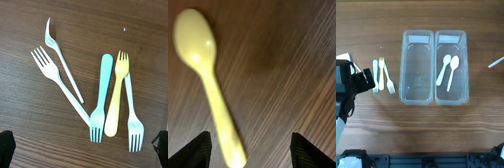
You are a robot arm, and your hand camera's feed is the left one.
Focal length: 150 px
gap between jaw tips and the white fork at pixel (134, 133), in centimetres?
Estimated at 19.1 centimetres.
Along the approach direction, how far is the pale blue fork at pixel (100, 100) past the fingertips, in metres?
It's 0.157 metres.
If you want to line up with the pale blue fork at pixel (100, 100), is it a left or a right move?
Should be right.
